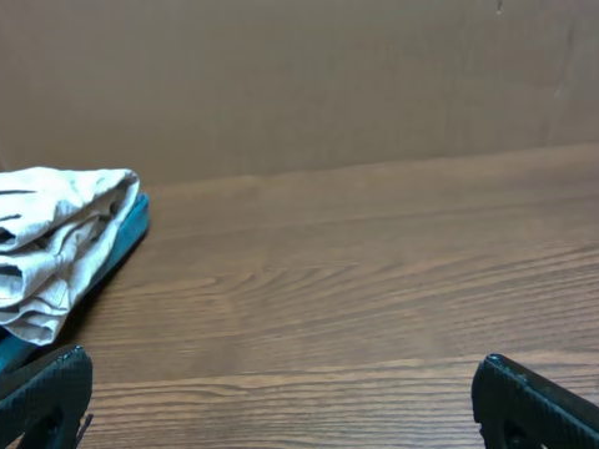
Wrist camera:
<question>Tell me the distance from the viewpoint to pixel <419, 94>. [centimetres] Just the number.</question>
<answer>56.9</answer>
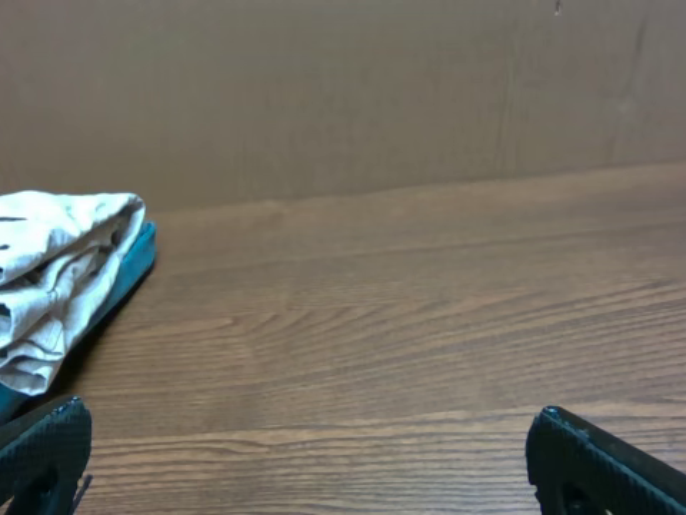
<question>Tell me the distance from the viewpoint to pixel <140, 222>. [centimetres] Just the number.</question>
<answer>46.2</answer>
